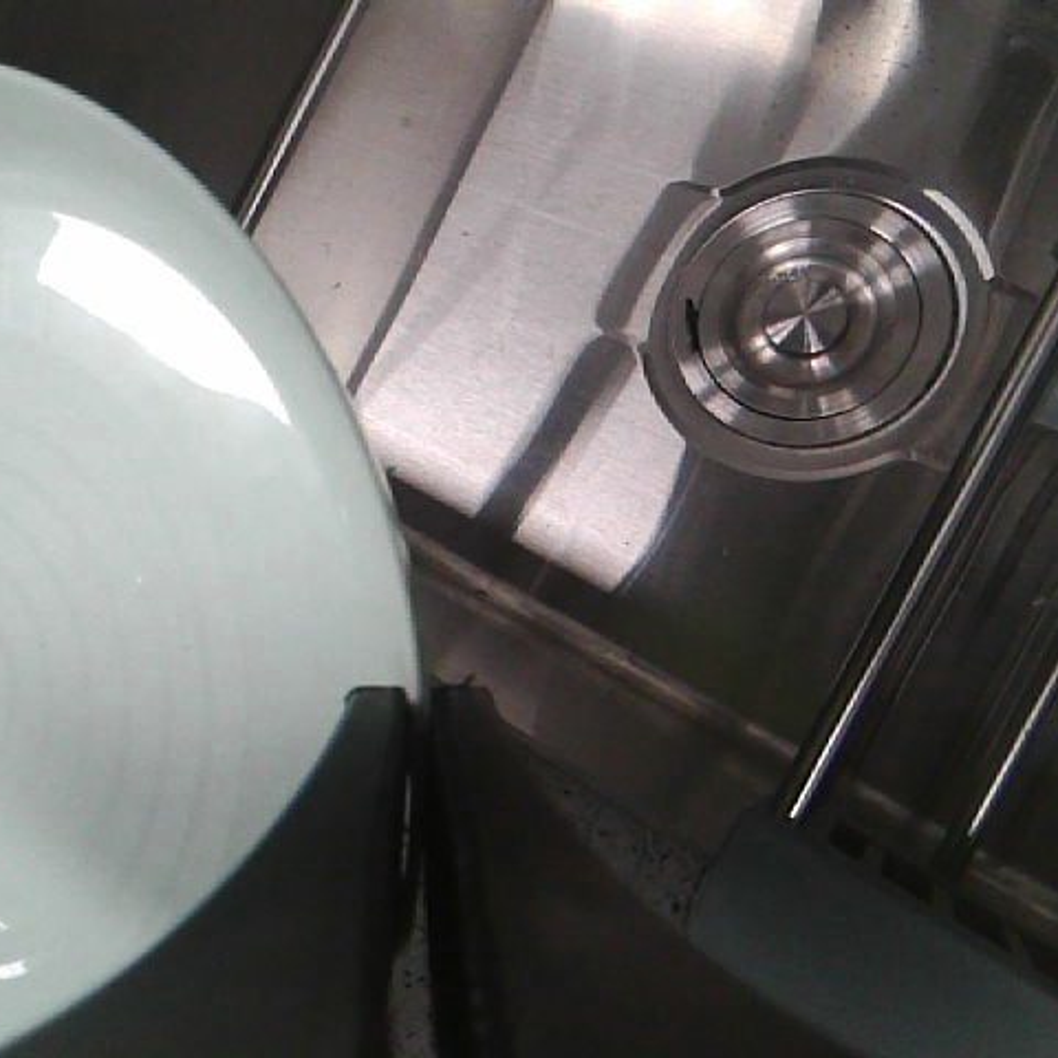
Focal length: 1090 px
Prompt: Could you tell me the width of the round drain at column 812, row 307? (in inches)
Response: 4.7

